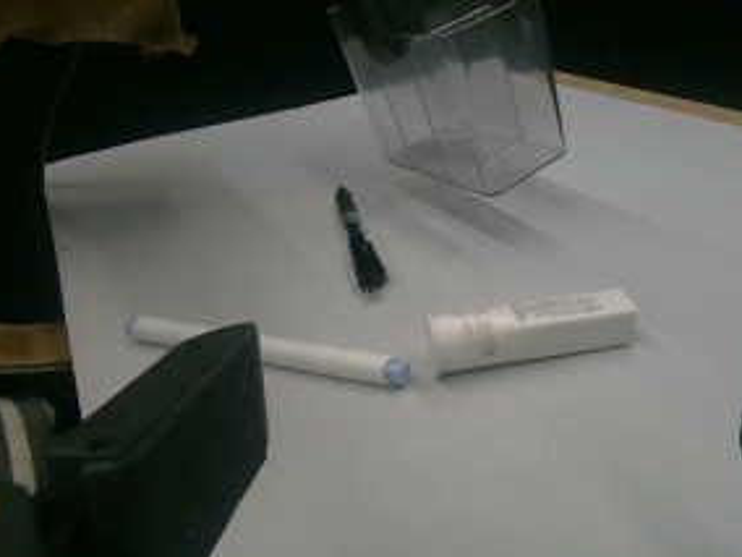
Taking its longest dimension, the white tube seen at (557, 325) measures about 9 centimetres.
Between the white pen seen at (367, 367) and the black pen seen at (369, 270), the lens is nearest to the white pen.
